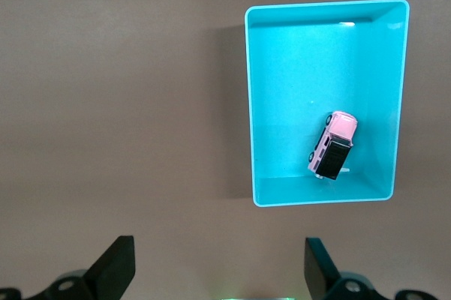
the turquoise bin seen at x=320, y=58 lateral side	right
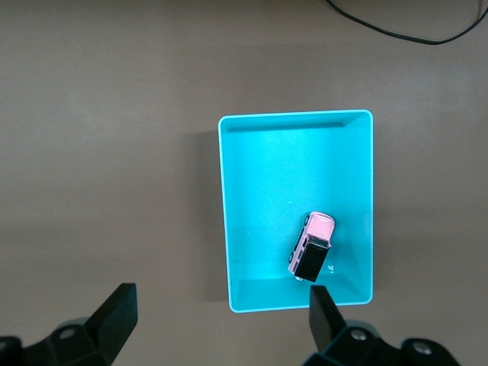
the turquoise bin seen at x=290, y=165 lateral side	right
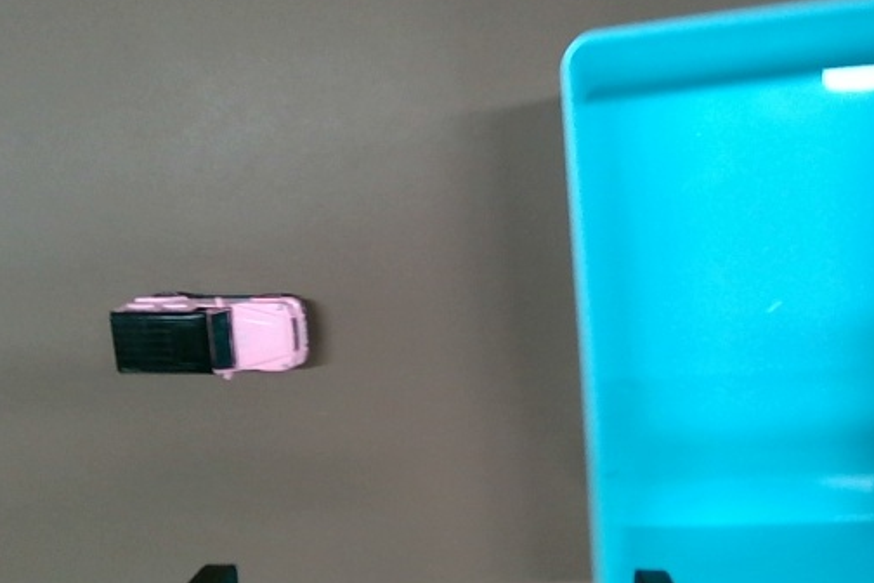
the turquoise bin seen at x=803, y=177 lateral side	right
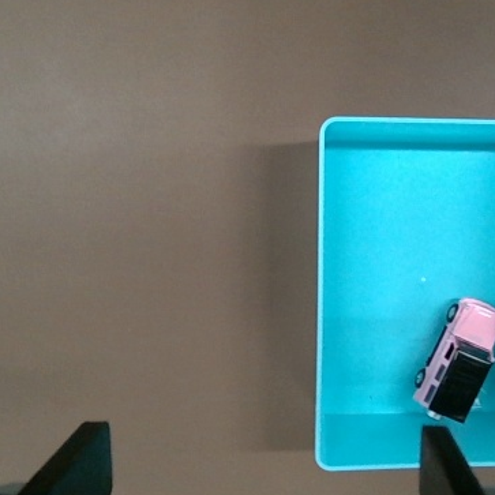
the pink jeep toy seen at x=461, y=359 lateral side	right
